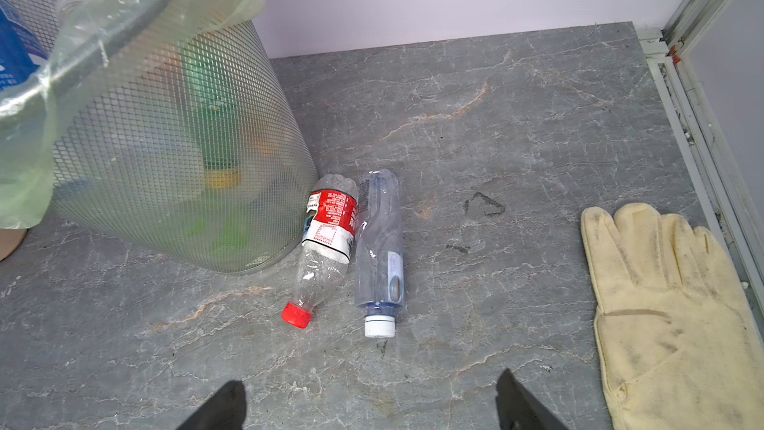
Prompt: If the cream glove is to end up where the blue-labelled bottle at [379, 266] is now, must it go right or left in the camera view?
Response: Left.

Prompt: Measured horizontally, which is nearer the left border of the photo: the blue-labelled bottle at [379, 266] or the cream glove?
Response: The blue-labelled bottle.

